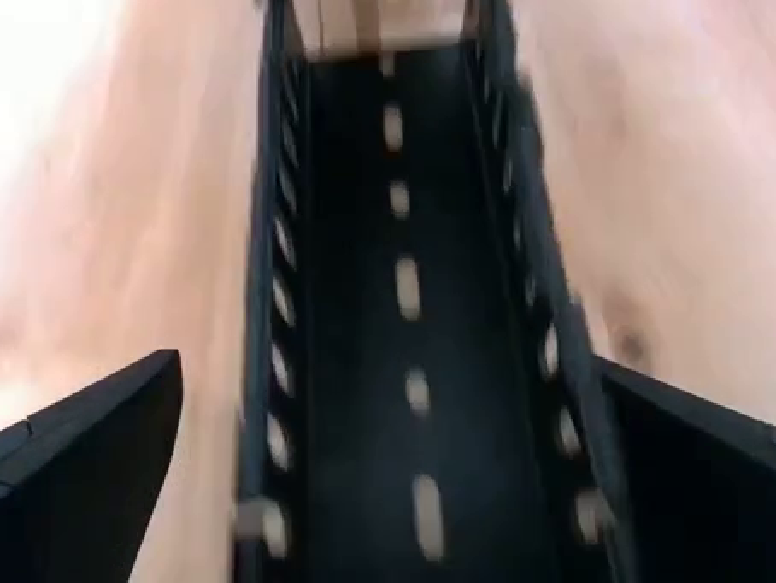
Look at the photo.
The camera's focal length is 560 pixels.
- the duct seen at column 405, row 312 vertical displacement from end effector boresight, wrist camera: 0.005 m up.
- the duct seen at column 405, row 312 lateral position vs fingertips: 0.007 m right.
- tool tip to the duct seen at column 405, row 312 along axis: 0.022 m.
